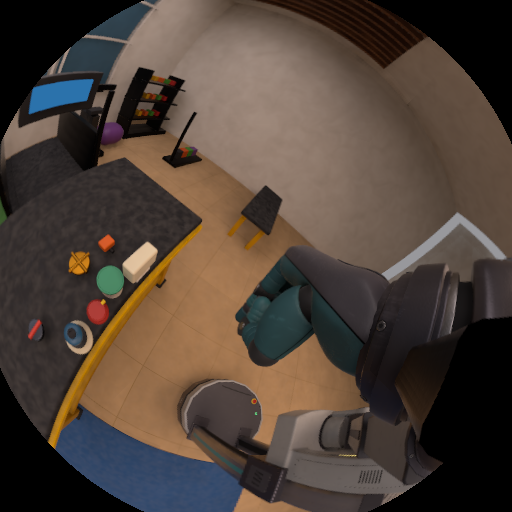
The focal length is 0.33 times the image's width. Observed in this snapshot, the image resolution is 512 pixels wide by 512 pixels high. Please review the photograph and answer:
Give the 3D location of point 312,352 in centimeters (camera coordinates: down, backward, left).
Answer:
(131.5, -194.7, -77.0)

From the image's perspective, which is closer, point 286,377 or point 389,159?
point 286,377

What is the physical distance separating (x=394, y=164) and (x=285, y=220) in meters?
2.899

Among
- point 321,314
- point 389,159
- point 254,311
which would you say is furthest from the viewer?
point 389,159

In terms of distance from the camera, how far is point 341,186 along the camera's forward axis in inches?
118.36

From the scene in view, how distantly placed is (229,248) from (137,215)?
148.4 centimetres

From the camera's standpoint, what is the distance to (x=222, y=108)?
2.541 m

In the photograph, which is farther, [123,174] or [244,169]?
[244,169]

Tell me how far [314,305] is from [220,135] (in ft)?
13.039

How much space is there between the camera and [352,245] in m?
3.713

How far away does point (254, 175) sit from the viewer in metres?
3.362

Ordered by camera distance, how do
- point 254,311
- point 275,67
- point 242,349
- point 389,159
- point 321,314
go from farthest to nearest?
point 389,159 > point 275,67 > point 242,349 > point 254,311 > point 321,314

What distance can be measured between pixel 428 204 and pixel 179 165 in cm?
552.8

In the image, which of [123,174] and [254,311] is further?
[123,174]

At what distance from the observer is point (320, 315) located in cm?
6.3

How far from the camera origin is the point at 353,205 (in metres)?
3.157

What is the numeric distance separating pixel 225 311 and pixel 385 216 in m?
3.898

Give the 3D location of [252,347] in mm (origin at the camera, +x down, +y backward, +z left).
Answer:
(58, -95, 2)

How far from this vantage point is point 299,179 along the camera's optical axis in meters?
3.180

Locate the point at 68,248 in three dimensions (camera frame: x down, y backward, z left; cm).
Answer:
(-2.9, -35.9, 73.2)

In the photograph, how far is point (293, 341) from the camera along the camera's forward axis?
0.079m

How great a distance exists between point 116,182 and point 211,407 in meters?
1.497

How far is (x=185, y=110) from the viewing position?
2630 millimetres
